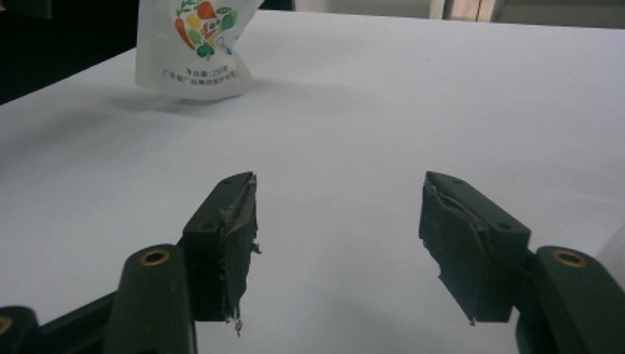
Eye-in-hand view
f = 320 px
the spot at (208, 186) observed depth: 7.9 inches.
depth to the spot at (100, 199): 7.8 inches.
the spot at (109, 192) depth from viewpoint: 8.0 inches.
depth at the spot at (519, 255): 2.7 inches.
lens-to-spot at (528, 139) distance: 8.3 inches.
